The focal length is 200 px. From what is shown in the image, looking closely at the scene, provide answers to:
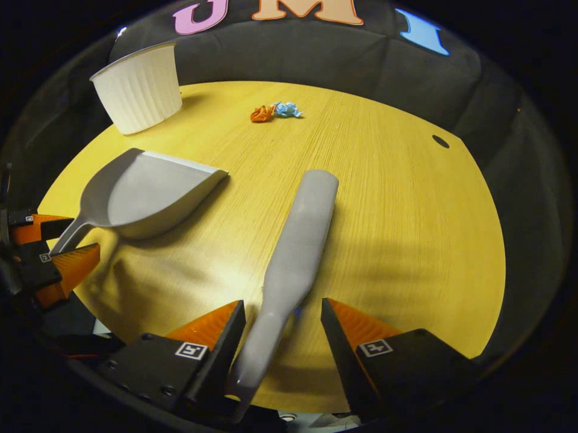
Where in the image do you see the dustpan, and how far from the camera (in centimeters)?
(144,192), 22.7 centimeters

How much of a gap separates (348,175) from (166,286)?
10.80 inches

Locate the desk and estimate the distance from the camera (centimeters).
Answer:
(408, 240), 20.3 centimeters

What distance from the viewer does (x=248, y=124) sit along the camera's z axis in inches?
12.72

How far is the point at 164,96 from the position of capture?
30.3 centimetres

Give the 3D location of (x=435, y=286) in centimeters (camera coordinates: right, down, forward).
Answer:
(17.7, 9.3, 16.9)

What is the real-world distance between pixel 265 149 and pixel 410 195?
231 millimetres

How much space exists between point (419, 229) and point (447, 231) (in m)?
0.061

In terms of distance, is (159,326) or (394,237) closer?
(159,326)

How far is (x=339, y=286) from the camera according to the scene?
0.566 ft

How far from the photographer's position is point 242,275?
177 mm

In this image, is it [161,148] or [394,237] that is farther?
[161,148]

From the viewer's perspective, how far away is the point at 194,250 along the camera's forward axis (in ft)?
0.617

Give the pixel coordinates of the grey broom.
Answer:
(300,240)

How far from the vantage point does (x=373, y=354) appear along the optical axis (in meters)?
0.060

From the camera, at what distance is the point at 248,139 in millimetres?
297

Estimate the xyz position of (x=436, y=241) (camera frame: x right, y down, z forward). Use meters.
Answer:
(0.199, 0.036, 0.203)

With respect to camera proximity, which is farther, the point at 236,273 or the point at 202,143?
the point at 202,143

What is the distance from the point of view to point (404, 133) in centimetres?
34.3

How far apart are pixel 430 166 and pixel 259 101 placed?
0.402 meters
